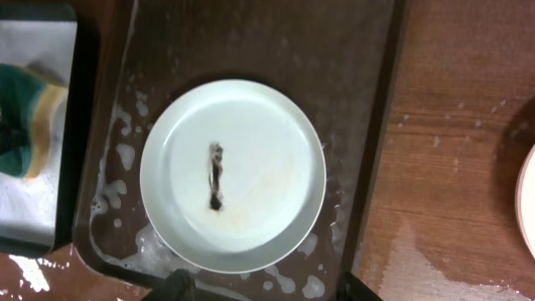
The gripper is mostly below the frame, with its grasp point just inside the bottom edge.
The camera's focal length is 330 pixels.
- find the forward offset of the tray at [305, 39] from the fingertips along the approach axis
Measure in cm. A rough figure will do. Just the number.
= 28
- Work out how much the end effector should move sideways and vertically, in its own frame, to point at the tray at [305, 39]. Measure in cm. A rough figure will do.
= 4 to the right and 5 up
